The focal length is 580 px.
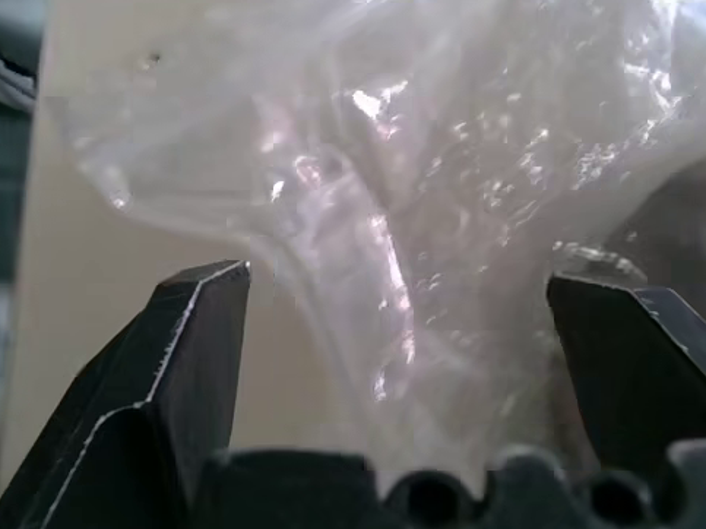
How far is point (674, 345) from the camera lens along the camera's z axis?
67 mm

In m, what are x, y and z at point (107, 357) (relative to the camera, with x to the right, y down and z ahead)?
(-0.028, 0.011, 0.066)

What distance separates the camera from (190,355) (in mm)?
70

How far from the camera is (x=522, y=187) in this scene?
129mm

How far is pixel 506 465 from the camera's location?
5.7 cm

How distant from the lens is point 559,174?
13.0 centimetres

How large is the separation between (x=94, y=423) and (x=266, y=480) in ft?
0.07

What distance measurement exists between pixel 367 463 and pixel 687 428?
39mm

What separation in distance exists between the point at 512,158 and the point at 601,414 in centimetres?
6.5

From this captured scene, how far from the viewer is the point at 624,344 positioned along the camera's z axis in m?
0.08

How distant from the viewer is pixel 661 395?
0.232 feet

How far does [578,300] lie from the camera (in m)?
0.09

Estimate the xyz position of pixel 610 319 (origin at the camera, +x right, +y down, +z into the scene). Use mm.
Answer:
(36, 8, 81)

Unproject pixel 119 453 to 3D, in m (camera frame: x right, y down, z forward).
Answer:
(-0.025, 0.020, 0.060)

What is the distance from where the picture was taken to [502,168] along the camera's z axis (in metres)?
0.13
